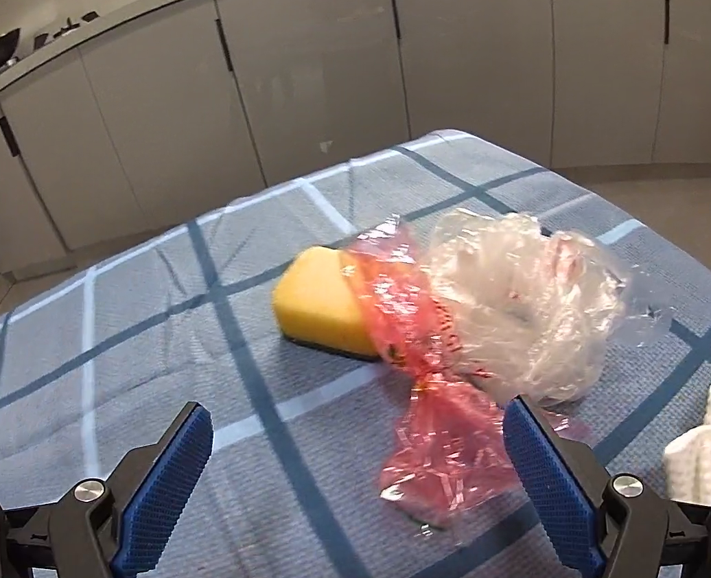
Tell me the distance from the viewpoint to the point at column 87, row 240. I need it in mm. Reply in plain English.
The camera is 1284 mm from the point at column 87, row 240.
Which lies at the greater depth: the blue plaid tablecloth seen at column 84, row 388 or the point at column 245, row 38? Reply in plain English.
My answer is the point at column 245, row 38.
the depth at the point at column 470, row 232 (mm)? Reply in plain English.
Its depth is about 176 mm.
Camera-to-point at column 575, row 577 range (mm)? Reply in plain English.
About 118 mm from the camera.
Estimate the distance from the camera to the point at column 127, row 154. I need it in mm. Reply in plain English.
Depth: 1096 mm.
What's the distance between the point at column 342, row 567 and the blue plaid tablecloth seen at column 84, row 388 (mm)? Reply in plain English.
I'd say 195 mm.
